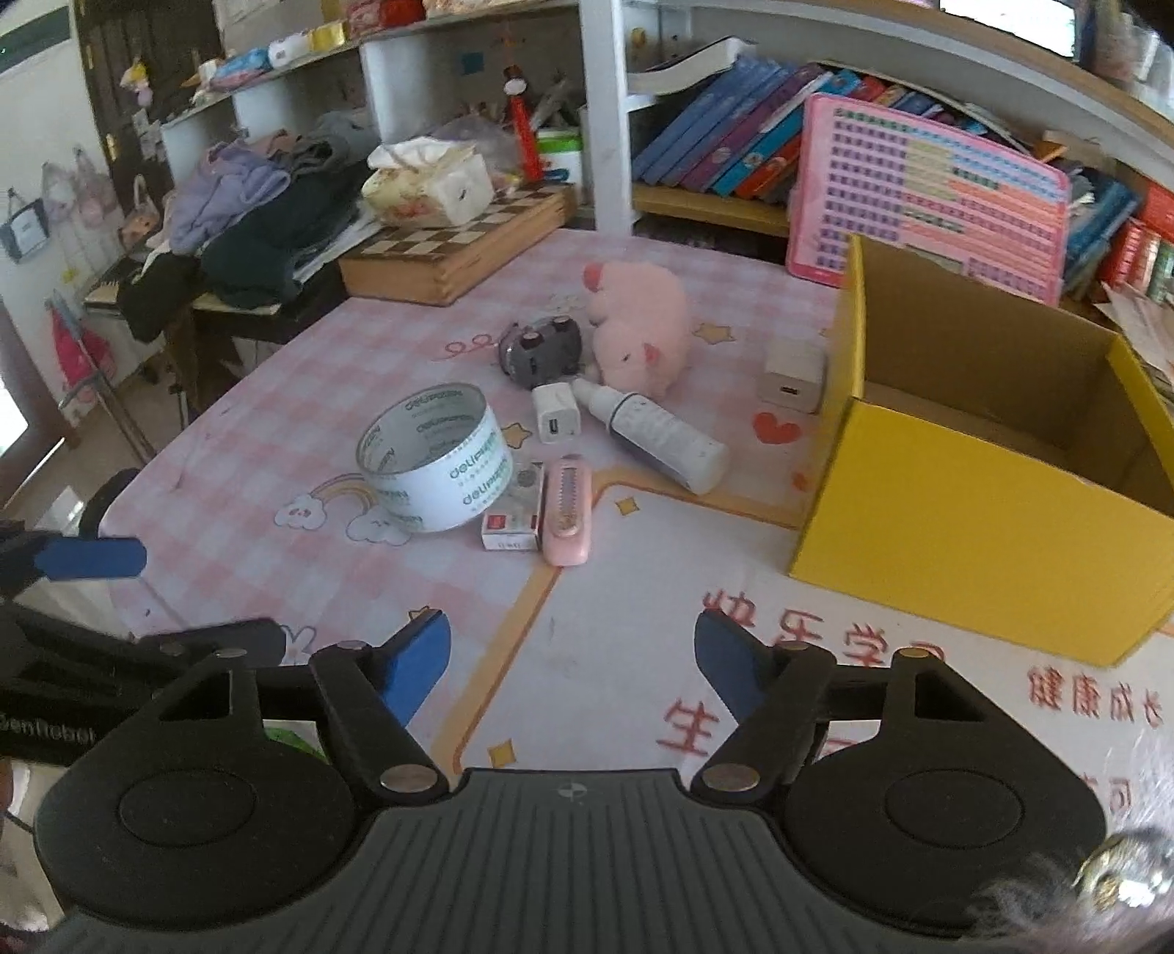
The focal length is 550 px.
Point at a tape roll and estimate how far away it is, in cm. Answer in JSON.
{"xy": [446, 461], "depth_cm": 27.4}
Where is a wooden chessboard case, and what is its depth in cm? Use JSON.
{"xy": [430, 266], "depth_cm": 48.4}
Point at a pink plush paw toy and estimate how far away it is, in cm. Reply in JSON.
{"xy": [637, 310], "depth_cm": 35.7}
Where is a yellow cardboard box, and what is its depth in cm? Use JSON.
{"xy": [992, 452], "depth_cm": 16.8}
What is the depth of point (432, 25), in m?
0.550
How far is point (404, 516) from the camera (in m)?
0.296
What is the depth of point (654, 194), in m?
0.613
